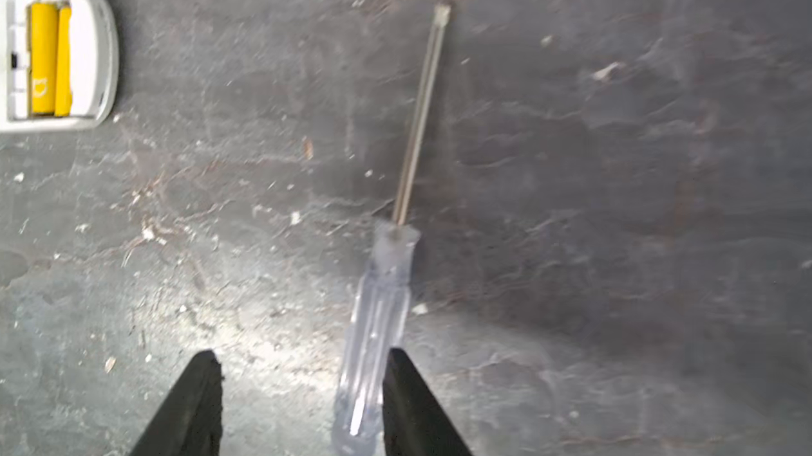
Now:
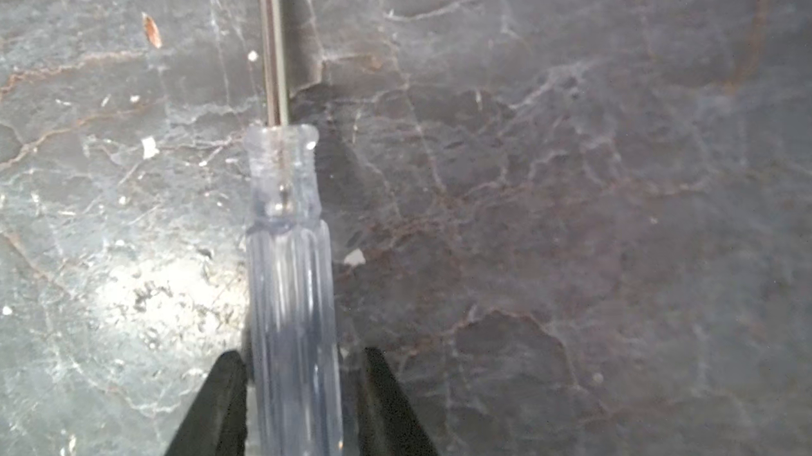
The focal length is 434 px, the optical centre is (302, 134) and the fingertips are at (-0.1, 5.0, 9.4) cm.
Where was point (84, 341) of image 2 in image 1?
[231, 337]
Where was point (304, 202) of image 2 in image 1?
[401, 272]
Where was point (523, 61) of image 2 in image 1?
[536, 203]
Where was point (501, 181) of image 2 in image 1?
[518, 274]
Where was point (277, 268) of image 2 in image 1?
[376, 309]
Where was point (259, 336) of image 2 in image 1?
[358, 349]
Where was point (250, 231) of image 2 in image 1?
[364, 283]
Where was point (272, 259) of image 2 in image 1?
[374, 303]
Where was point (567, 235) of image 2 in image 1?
[558, 315]
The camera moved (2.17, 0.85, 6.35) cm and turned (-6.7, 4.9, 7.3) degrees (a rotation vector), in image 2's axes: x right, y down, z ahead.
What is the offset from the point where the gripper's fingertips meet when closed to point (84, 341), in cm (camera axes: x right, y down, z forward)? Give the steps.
Same point in image 1: (231, 337)
Lens distortion: small
Corrected for the turn = (231, 337) rotated by (6.7, -4.9, -7.3) degrees = (219, 290)
Shift in x = 219 - 84 = 135 px
Pixels from centre = 219 - 302 = -83 px
Depth = (focal length × move right - pixels from centre × move ahead) / shift = (434 × 2.17 - (-83) × 6.35) / 135 = (941.78 - (-527.05)) / 135 = 1468.83 / 135 = 10.9 cm
Right of the camera ≈ -5.5 cm
Down from the camera ≈ 4.9 cm
Offset = (right, down, depth) - fingertips = (-5.5, 4.9, 10.9) - (-0.1, 5.0, 9.4) = (-5.4, -0.1, 1.5) cm
Would closing now pinch that exact spot? no
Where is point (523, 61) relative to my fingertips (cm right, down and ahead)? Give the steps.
Same point in image 1: (536, 203)
Lens distortion: small, but non-square pixels can throw off triangulation
Depth by eye ≈ 8.6 cm
Right of the camera = (x - centre x) × depth / focal length = (523 - 302) × 8.6 / 434 = 4.4 cm
Down from the camera = (y - centre y) × depth / focal length = (61 - 134) × 8.6 / 434 = -1.4 cm
Offset = (right, down, depth) - fingertips = (4.4, -1.4, 8.6) - (-0.1, 5.0, 9.4) = (4.5, -6.4, -0.8) cm
Would closing now pinch that exact spot? no
